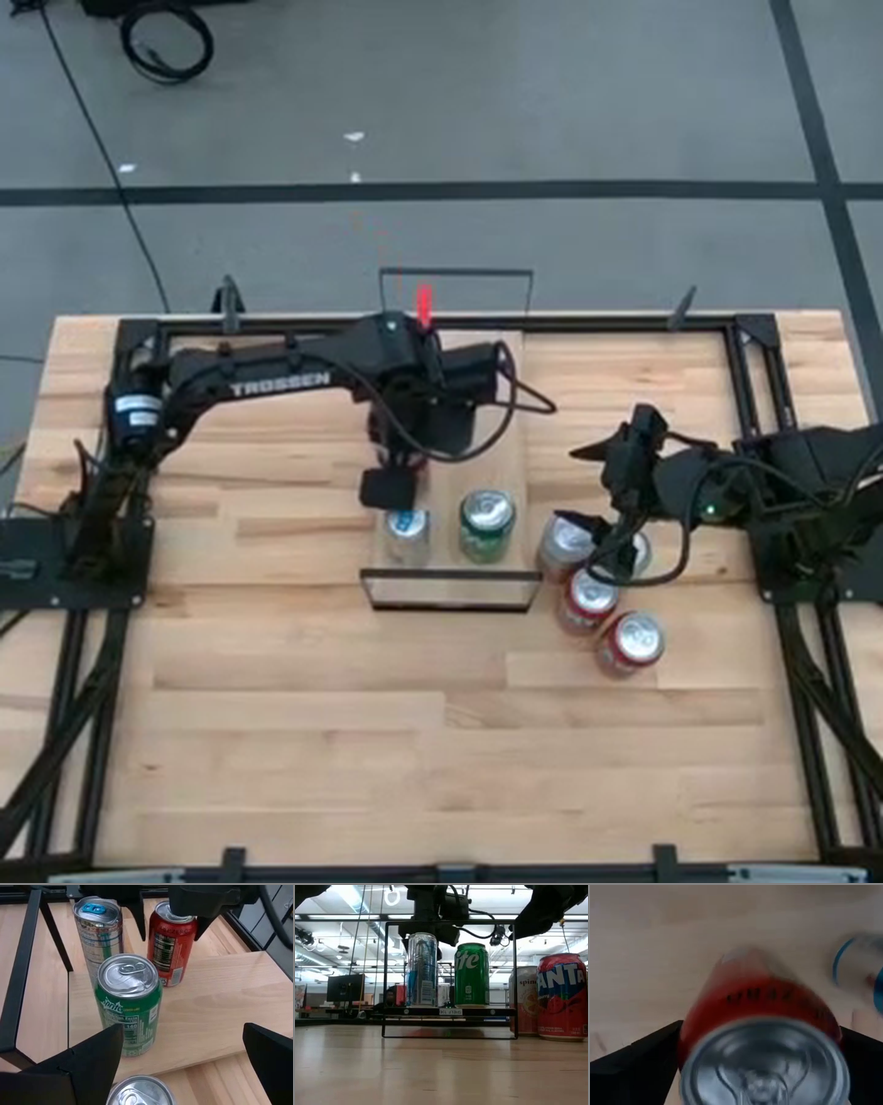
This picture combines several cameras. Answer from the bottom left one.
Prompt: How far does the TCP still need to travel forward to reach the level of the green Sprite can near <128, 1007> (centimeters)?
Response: ~6.1 cm

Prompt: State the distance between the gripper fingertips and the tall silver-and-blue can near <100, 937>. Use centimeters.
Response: ~16.5 cm

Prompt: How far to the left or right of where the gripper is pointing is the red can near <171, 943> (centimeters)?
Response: 0.5 cm left

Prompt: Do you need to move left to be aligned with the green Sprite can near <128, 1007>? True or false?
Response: true

